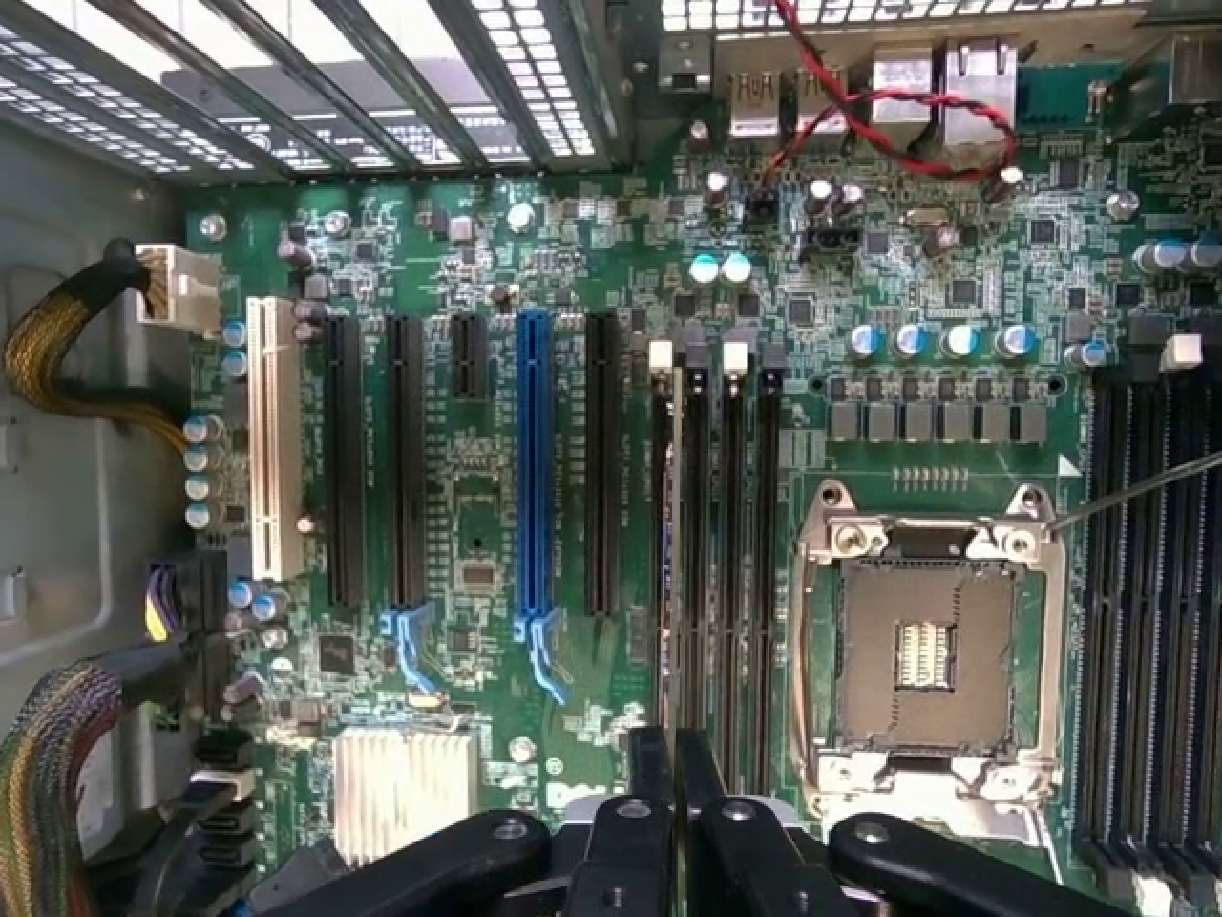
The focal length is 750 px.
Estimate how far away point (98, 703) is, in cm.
17.3
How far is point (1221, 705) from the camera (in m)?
0.211
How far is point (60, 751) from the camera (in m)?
0.168
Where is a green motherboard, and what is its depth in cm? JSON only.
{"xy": [478, 249], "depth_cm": 23.1}
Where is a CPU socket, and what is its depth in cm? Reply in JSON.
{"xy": [930, 652], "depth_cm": 22.2}
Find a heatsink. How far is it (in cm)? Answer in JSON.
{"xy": [400, 788], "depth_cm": 23.5}
